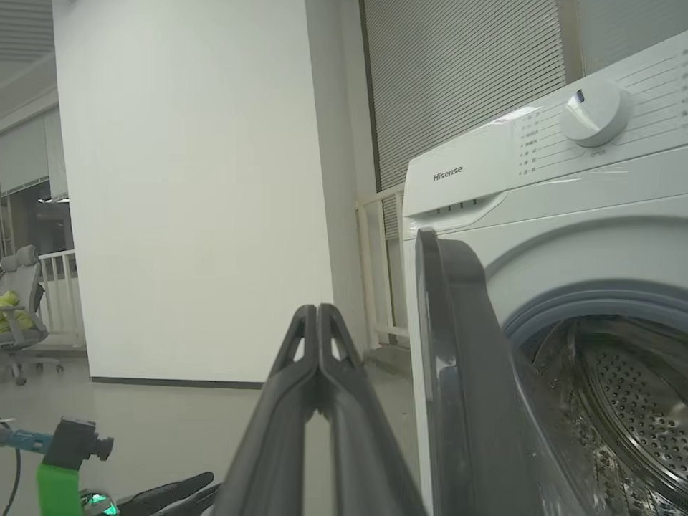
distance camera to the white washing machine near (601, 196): 33.5 cm
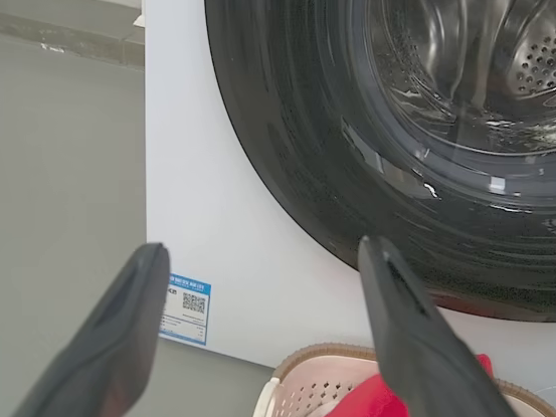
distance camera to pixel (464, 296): 39.7 cm
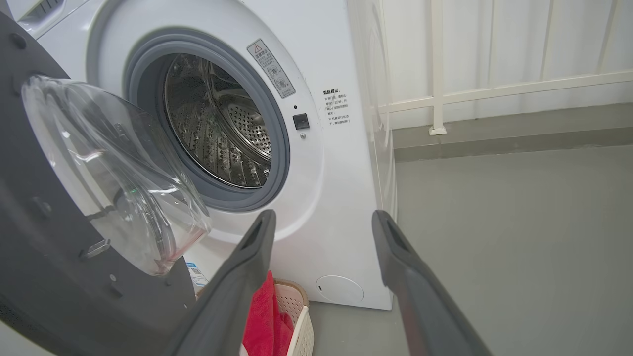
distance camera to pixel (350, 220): 39.8 cm
